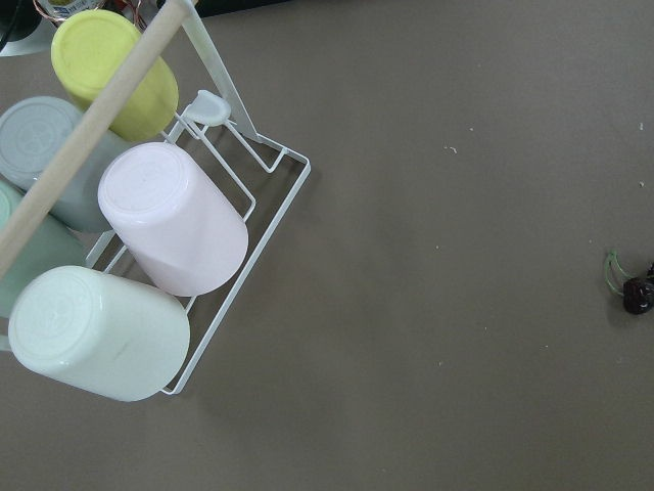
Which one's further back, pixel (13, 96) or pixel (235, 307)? pixel (13, 96)
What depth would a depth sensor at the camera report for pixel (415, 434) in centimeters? 36.6
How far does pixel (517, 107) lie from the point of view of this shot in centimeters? 43.1
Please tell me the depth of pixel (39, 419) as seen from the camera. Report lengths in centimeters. 39.0
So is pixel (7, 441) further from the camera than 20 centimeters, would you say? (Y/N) Y
